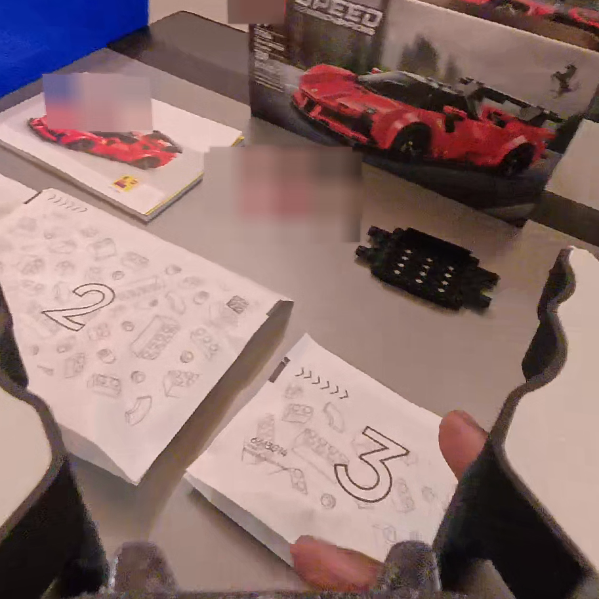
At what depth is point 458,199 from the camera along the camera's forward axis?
0.430 metres

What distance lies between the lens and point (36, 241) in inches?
13.39

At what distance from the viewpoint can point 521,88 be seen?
0.342 m

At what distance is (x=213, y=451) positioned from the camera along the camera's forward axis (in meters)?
0.268

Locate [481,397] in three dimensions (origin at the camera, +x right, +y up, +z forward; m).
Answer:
(0.106, -0.056, 0.316)

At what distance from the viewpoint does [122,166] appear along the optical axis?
418mm

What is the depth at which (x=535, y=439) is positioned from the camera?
0.247 feet

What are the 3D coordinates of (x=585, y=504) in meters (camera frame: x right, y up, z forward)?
(0.035, -0.025, 0.067)

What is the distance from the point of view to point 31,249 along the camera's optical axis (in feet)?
1.095

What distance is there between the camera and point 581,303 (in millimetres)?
100

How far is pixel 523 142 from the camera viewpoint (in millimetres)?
367

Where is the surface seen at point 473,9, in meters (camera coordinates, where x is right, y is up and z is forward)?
(0.111, 0.186, 0.330)
